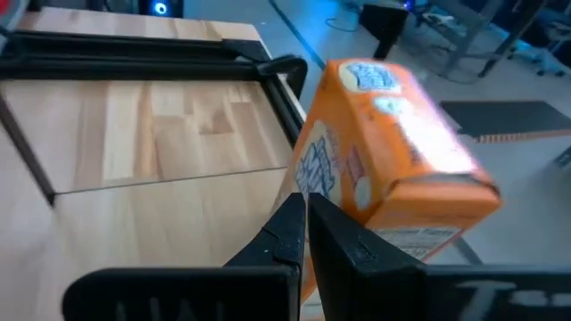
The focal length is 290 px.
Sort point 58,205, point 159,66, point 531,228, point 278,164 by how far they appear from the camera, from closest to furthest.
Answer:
point 58,205 → point 278,164 → point 159,66 → point 531,228

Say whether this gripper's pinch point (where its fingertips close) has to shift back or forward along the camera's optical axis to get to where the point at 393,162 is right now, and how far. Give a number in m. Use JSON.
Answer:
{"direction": "back", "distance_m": 0.023}

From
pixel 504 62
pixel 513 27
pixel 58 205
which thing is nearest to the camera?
pixel 58 205

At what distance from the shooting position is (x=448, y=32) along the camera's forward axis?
2.748m

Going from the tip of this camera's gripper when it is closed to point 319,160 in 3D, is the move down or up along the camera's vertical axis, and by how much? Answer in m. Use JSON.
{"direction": "up", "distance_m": 0.018}

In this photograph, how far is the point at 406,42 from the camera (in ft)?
9.578

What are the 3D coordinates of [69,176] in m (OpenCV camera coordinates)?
(-0.180, 0.014, 0.241)

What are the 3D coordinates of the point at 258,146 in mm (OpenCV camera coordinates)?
(-29, -13, 314)

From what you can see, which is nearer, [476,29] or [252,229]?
[252,229]

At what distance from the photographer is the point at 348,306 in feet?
0.205

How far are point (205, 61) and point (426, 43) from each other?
325.4 cm

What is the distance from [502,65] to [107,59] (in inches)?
149.47

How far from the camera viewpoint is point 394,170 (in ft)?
0.275

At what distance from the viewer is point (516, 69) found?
305.3 centimetres

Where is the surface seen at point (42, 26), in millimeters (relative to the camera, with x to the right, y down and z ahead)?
(-322, -176, 383)

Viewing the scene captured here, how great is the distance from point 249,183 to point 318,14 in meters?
3.296

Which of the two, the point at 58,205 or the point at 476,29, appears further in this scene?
the point at 476,29

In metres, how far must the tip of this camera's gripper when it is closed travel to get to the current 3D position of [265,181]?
0.119

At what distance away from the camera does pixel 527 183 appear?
69.34 inches

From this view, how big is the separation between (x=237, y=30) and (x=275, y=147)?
284mm

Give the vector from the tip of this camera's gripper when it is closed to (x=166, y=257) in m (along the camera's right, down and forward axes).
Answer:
(-0.080, 0.039, 0.061)

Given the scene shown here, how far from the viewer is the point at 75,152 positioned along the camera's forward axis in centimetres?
25.8

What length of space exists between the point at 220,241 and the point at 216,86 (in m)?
0.246

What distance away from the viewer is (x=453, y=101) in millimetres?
2235

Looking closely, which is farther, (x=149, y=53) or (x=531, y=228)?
(x=531, y=228)

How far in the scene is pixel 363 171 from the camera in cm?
9.0

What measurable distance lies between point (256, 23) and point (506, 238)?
2378 millimetres
